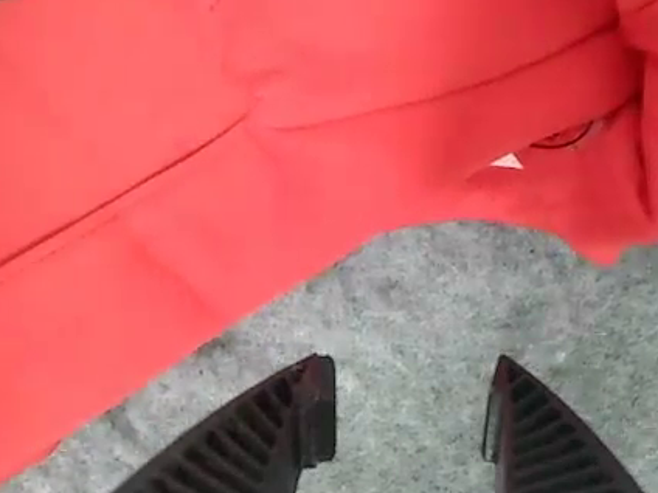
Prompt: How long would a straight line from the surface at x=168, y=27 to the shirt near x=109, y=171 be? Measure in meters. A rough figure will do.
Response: 0.04

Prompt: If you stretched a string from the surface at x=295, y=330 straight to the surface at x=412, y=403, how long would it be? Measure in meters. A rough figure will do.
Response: 0.04

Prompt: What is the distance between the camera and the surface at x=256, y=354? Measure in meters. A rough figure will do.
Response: 0.21

